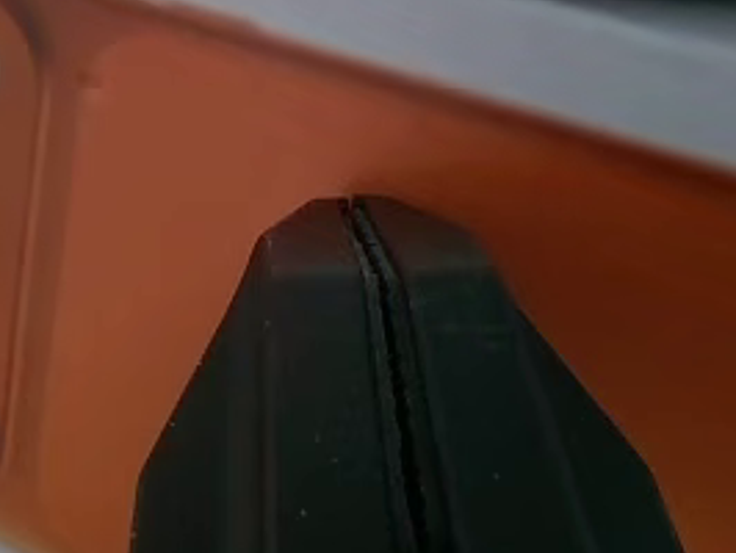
Point (211, 402) — depth? Answer in centimetres.
6.8 cm
How far off is point (435, 394) from whoever took this picture? Answer in centimetres.
6.8 cm
How far away from the viewer does point (729, 114) sit? Answer in centimetres.
9.3 cm
Which one is closer up, point (206, 374) or point (70, 76)?
Point (206, 374)
Given 4 cm, is point (319, 429) nearer the camera than that?
No
Depth estimate for point (84, 360), please. Answer in centimetres.
12.2 cm
